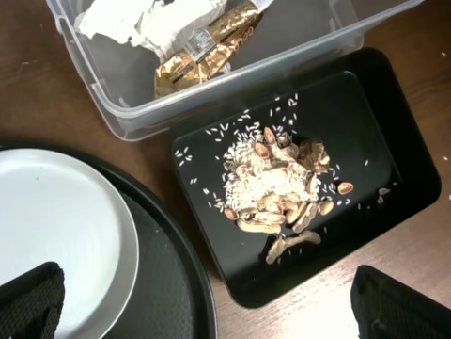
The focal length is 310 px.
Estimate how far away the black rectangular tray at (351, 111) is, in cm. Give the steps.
Real span ~ 26.5 cm
Edge pixels: (198, 221), (415, 125)
Span in pixels = sqrt((415 - 198)**2 + (221 - 125)**2) = 237 px
Depth = focal length * real span / span in pixels = 310 * 26.5 / 237 = 34.7 cm
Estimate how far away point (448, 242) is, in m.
0.38
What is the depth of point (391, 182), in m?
0.37
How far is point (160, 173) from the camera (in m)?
0.31
